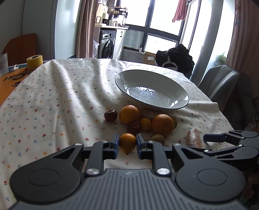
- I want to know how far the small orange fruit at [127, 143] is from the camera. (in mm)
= 127
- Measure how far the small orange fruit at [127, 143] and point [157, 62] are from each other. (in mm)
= 1294
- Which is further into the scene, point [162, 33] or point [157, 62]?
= point [162, 33]
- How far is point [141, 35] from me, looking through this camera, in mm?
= 2505
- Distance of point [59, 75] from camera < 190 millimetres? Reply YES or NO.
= NO.
